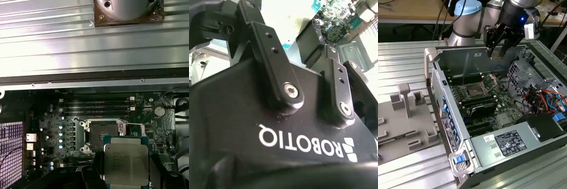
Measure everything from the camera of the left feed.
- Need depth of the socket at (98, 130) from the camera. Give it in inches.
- 13.0 inches
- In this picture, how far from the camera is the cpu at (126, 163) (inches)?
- 5.7 inches
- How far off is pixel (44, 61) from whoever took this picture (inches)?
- 15.4 inches
